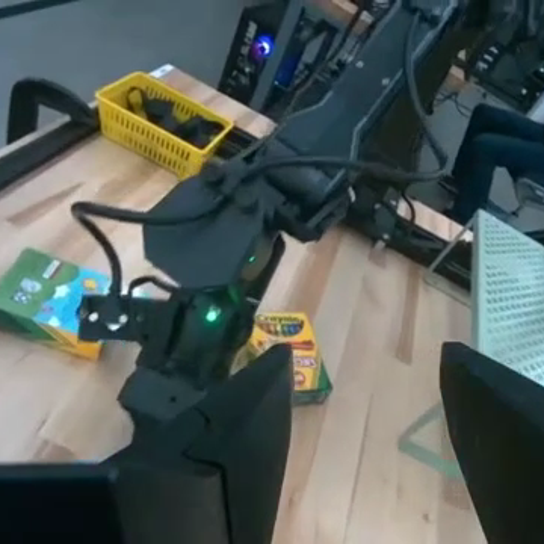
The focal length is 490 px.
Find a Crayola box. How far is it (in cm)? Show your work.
Position in the image: (30, 304)
Opposite edges: (36, 341), (63, 262)
Apparent span = √((63 − 36)² + (341 − 262)²) = 83 px
True span ≈ 7.5 cm
Depth = focal length × true span ÷ apparent span = 490 × 7.5 ÷ 83 = 44.3 cm
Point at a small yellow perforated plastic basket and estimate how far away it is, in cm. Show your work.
Position in the image: (129, 129)
Opposite edges: (100, 89), (212, 154)
Apparent span = √((212 − 100)² + (154 − 89)²) = 129 px
True span ≈ 16.5 cm
Depth = focal length × true span ÷ apparent span = 490 × 16.5 ÷ 129 = 62.7 cm
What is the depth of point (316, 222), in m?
0.328
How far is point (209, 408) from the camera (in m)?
0.073
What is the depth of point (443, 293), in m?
0.737
